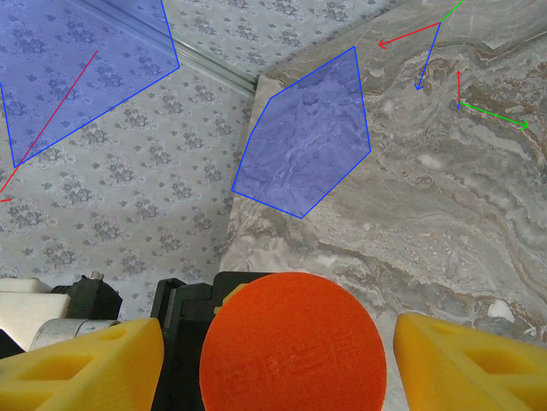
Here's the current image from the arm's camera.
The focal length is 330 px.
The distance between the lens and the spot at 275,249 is fifty-nine centimetres.
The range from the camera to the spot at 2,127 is fifty-four centimetres.
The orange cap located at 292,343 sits ten centimetres from the camera.
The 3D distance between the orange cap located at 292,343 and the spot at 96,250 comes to sixty-three centimetres.
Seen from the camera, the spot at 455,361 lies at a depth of six centimetres.
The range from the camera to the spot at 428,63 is forty-four centimetres.
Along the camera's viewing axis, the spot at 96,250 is sixty-three centimetres out.
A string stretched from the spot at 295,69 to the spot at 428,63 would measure thirty centimetres.
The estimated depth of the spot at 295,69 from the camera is sixty-seven centimetres.
